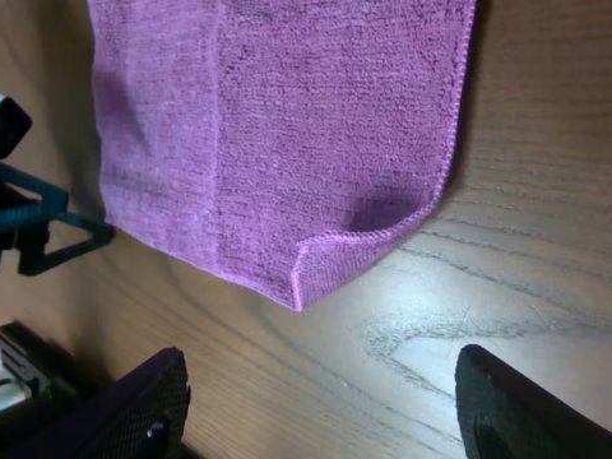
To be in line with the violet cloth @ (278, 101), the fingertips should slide 22 millimetres left.
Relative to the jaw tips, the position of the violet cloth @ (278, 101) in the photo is higher.
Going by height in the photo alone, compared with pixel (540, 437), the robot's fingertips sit higher.
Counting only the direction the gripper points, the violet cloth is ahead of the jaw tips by 166 millimetres.
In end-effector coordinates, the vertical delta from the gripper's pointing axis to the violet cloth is 40 millimetres up.
